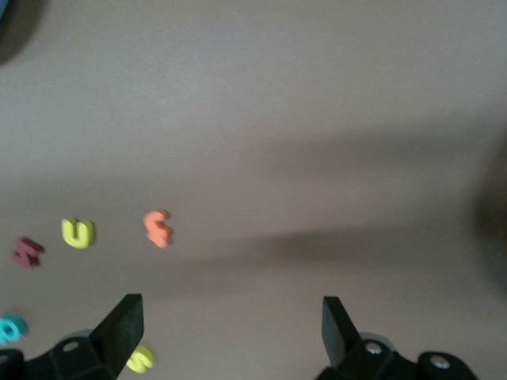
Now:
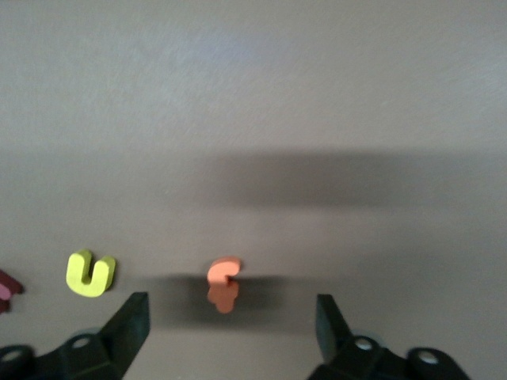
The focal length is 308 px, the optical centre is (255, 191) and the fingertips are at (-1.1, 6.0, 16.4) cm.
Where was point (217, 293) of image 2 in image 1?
[153, 234]
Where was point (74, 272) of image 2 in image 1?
[67, 232]
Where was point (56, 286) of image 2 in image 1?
[60, 243]
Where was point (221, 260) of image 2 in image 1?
[152, 211]
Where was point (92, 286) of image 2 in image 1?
[80, 241]
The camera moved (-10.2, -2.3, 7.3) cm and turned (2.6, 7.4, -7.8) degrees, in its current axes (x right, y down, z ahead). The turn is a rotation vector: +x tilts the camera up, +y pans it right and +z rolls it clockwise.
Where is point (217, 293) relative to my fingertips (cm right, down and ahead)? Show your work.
Same point in image 1: (153, 234)
Lens distortion: small
Corrected for the turn = (153, 234) rotated by (-2.6, -7.4, 7.8) degrees = (100, 233)
Disparity in x = 100 - 217 = -117 px
Pixels from centre = 100 - 255 = -155 px
Depth = (focal length * move right - pixels from centre * move ahead) / disparity = (308 * (-10.2) - (-155) * 7.3) / (-117) = (-3141.6 - (-1131.5)) / (-117) = -2010.1 / (-117) = 17.2 cm
Right of the camera = (x - centre x) * depth / focal length = (217 - 255) * 17.2 / 308 = -2.1 cm
Down from the camera = (y - centre y) * depth / focal length = (293 - 191) * 17.2 / 308 = 5.7 cm
From the fingertips = (right, down, depth) - fingertips = (-2.1, 5.7, 17.2) - (-1.1, 6.0, 16.4) = (-1.0, -0.3, 0.8) cm
Between the fingers? maybe
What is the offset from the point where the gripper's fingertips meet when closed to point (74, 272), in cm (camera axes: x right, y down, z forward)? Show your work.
Same point in image 1: (67, 232)
Lens distortion: small
Corrected for the turn = (67, 232) rotated by (-2.6, -7.4, 7.8) degrees = (1, 219)
Disparity in x = 1 - 74 = -73 px
Pixels from centre = 1 - 255 = -254 px
Depth = (focal length * move right - pixels from centre * move ahead) / disparity = (308 * (-10.2) - (-254) * 7.3) / (-73) = (-3141.6 - (-1854.2)) / (-73) = -1287.4 / (-73) = 17.6 cm
Right of the camera = (x - centre x) * depth / focal length = (74 - 255) * 17.6 / 308 = -10.3 cm
Down from the camera = (y - centre y) * depth / focal length = (272 - 191) * 17.6 / 308 = 4.6 cm
From the fingertips = (right, down, depth) - fingertips = (-10.3, 4.6, 17.6) - (-1.1, 6.0, 16.4) = (-9.2, -1.4, 1.2) cm
Between the fingers? no
